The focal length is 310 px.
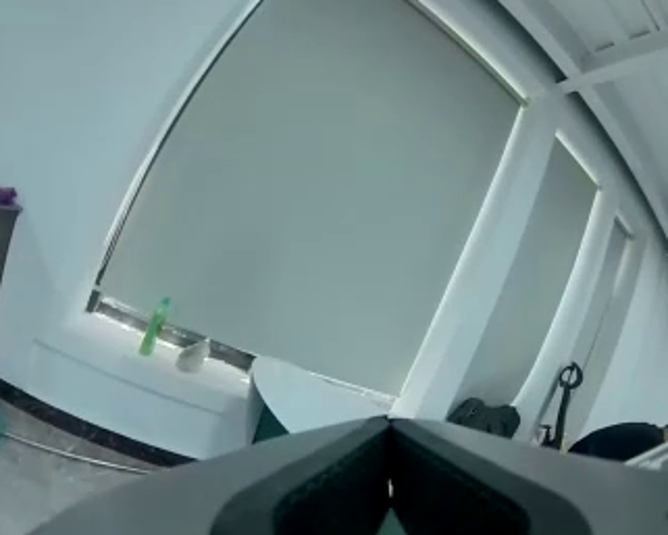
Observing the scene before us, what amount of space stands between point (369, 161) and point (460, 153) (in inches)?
22.50

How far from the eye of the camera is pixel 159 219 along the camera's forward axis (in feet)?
4.166

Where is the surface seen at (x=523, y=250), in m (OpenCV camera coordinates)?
(1.217, -0.107, 1.792)

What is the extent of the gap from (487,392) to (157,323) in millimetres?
1943

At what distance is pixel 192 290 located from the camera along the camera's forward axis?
1340 mm

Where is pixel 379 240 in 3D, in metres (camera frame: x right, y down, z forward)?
(0.225, -0.135, 1.542)

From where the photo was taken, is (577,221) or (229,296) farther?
(577,221)

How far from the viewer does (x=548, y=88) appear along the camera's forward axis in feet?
5.074

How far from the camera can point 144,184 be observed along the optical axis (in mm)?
1237

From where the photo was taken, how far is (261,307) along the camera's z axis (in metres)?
1.426

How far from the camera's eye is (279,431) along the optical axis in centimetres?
70.8

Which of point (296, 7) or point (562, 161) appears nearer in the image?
point (296, 7)

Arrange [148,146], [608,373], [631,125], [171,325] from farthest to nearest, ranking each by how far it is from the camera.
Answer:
[608,373], [631,125], [171,325], [148,146]

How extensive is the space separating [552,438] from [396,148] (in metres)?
2.074

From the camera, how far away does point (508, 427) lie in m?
1.757

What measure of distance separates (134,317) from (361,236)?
1.131 metres

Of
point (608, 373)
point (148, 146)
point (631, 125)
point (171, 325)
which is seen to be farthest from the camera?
point (608, 373)

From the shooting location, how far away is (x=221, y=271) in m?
1.364

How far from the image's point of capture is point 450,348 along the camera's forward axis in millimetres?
1551

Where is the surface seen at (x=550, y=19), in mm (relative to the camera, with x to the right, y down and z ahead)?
(1192, -1459, 1249)

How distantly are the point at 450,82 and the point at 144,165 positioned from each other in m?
1.608

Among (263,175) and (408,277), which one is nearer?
(263,175)

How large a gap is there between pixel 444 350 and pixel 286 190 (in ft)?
3.695
